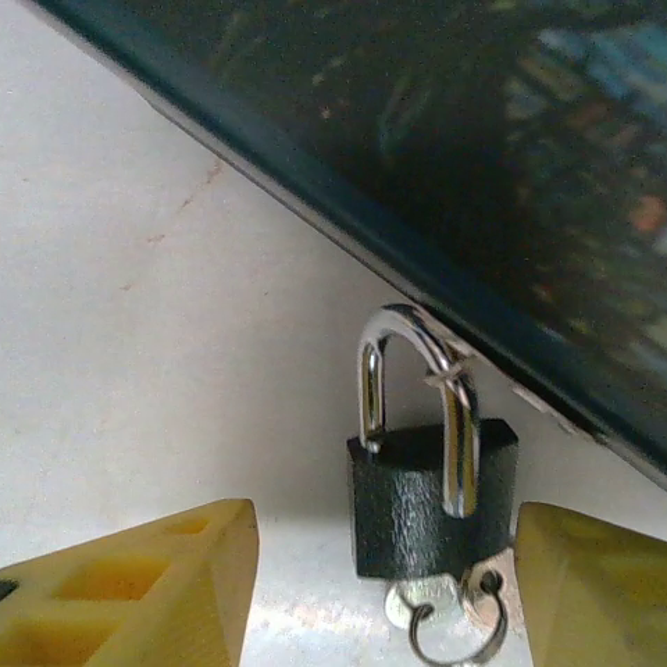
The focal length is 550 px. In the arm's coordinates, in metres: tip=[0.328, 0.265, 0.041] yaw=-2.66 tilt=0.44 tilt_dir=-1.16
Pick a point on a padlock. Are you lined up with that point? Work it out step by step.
Padlock: pixel (432, 487)
Where the gripper would land: (388, 517)
Error right in the picture ≈ 0.008 m
Error up in the picture ≈ 0.006 m
Picture right, in the arm's axes = (cos(yaw), sin(yaw)) = (cos(-2.66), sin(-2.66)) = (-0.886, -0.463)
Picture up, in the arm's axes = (-sin(yaw), cos(yaw)) = (0.463, -0.886)
Move = error right × picture right + error up × picture up = 0.008 × (-0.886, -0.463) + 0.006 × (0.463, -0.886) = (-0.004, -0.009) m
New position = tip + move = (0.328, 0.265) + (-0.004, -0.009) = (0.324, 0.256) m
Distance to move = √((-0.004)² + (-0.009)²) = 0.010 m
Lined up (within 0.02 m)? 0.010 < 0.02, so yes
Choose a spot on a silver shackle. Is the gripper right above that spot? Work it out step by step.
Silver shackle: pixel (402, 320)
Where the gripper would land: (388, 517)
Error right in the picture ≈ 0.001 m
Error up in the picture ≈ 0.036 m
Picture right, in the arm's axes = (cos(yaw), sin(yaw)) = (cos(-2.66), sin(-2.66)) = (-0.886, -0.463)
Picture up, in the arm's axes = (-sin(yaw), cos(yaw)) = (0.463, -0.886)
Move = error right × picture right + error up × picture up = 0.001 × (-0.886, -0.463) + 0.036 × (0.463, -0.886) = (0.016, -0.032) m
New position = tip + move = (0.328, 0.265) + (0.016, -0.032) = (0.344, 0.233) m
Distance to move = √(0.016² + (-0.032)²) = 0.036 m
Lined up (within 0.02 m)? 0.036 ≥ 0.02, so no
